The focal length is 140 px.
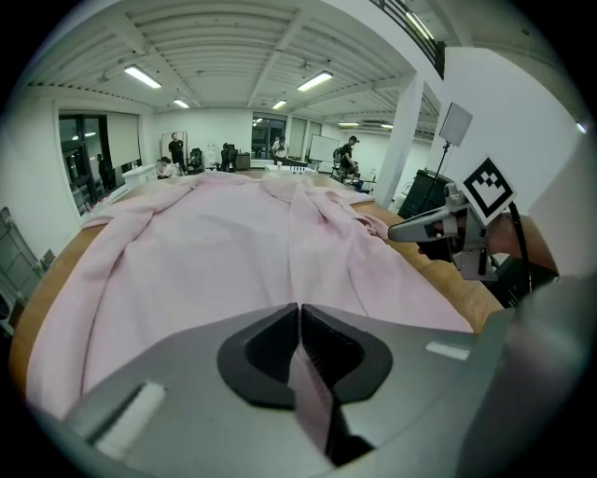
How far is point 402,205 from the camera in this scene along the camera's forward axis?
1716mm

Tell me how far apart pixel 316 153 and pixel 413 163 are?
11.400 ft

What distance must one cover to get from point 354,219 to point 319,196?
0.128m

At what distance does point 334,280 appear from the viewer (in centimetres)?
16.2

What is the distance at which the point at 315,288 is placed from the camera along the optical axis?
0.150 metres

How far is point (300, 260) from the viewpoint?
18.4 cm

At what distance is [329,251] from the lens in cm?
20.6

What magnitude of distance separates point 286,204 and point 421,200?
1.932 m

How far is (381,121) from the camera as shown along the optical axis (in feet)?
12.137

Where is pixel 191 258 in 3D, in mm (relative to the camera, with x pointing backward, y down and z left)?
(-158, 28, 137)

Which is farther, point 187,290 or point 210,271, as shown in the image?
point 210,271

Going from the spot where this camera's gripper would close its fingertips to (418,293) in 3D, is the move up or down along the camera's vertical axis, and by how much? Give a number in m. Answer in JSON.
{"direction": "down", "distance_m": 0.027}

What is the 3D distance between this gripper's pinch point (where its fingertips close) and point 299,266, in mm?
67

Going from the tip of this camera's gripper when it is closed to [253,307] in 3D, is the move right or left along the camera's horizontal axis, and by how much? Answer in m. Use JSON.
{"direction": "left", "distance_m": 0.049}

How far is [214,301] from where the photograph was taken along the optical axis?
0.120m

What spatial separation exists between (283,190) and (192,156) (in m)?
6.316

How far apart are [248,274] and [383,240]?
0.269m

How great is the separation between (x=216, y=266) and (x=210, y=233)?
7.7 centimetres

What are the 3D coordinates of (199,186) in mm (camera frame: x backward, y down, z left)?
(-397, -166, 322)

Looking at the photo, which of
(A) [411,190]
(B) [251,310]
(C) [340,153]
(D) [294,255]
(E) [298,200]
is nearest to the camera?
(B) [251,310]

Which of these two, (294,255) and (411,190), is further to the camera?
(411,190)

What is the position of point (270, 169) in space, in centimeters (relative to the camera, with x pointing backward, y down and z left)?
(-353.5, -179.4, 71.1)

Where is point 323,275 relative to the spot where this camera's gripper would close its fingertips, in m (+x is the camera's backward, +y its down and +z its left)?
(-0.056, -0.005, -0.024)

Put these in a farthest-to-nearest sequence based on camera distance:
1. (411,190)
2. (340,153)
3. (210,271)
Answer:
(340,153), (411,190), (210,271)

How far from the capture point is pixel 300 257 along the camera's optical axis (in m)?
0.189

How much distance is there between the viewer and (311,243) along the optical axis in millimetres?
219

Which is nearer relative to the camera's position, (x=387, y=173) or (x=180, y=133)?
(x=387, y=173)
